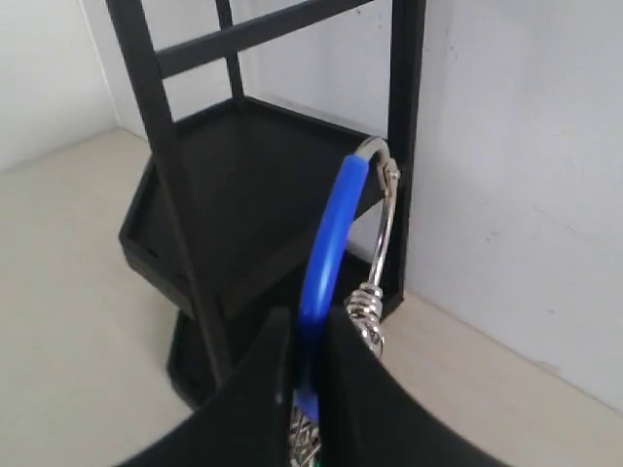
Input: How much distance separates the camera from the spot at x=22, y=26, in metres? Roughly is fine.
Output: 0.78 metres
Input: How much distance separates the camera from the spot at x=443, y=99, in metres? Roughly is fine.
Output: 0.38 metres
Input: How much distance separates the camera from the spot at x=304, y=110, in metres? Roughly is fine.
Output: 0.52 metres
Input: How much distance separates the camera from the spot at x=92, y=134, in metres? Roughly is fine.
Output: 0.93 metres
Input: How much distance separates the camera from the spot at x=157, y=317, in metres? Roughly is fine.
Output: 0.53 metres
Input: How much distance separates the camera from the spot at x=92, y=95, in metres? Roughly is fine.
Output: 0.91 metres
